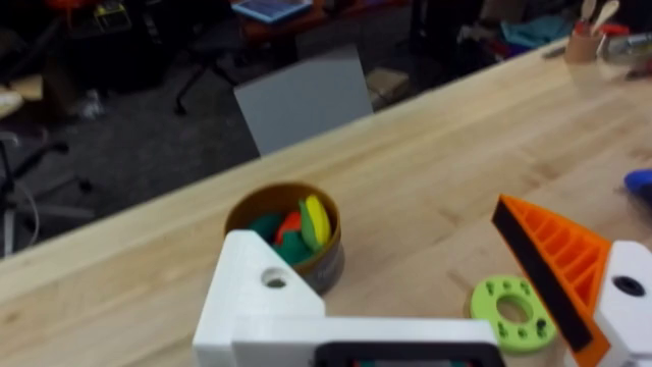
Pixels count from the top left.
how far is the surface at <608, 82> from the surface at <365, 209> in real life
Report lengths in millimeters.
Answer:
Around 563 mm.
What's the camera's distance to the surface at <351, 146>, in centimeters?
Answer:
I'd say 64.9 cm.
